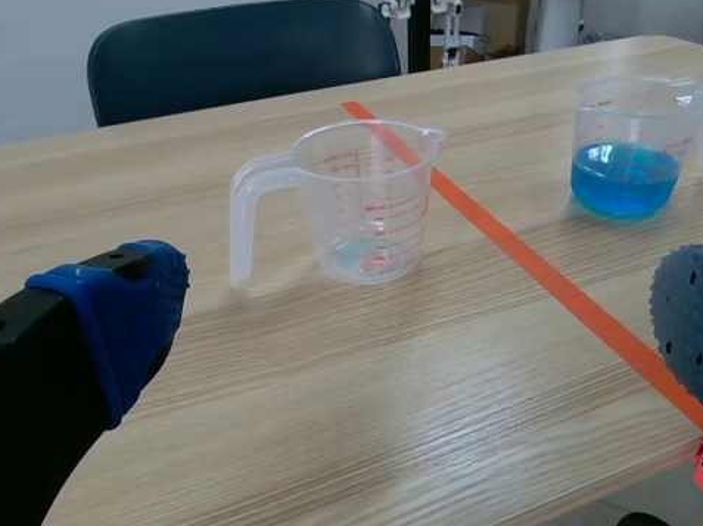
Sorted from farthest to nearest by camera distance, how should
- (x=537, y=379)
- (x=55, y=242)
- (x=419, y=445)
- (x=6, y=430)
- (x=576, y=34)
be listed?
(x=576, y=34) > (x=55, y=242) > (x=537, y=379) > (x=419, y=445) > (x=6, y=430)

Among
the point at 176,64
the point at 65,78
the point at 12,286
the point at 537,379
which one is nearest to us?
the point at 537,379

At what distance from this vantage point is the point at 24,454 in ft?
0.242

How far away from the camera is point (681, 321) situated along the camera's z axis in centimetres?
9.9

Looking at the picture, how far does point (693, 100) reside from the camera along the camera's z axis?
0.425m

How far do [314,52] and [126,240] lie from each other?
0.528 metres

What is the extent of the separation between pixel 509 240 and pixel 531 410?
0.165m

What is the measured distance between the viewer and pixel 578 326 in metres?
0.345

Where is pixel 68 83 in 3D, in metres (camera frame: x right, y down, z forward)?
(-0.597, -0.380, 1.238)

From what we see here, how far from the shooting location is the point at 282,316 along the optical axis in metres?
0.370

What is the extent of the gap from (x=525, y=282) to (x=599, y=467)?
0.484ft

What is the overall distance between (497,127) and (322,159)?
28.6cm

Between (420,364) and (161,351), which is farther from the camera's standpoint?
(420,364)

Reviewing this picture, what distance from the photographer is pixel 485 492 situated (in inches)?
10.07

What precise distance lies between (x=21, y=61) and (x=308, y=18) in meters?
0.658

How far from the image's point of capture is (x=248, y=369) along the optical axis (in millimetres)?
332

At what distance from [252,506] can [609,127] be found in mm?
346

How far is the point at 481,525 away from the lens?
24.3 centimetres

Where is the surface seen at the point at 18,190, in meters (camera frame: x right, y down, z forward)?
(-0.311, -0.068, 0.546)

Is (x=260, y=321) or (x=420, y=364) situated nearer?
(x=420, y=364)

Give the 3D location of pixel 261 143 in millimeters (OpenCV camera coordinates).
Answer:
(-93, -124, 606)

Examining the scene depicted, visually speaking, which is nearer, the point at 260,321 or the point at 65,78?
the point at 260,321

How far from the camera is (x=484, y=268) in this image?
1.311 ft
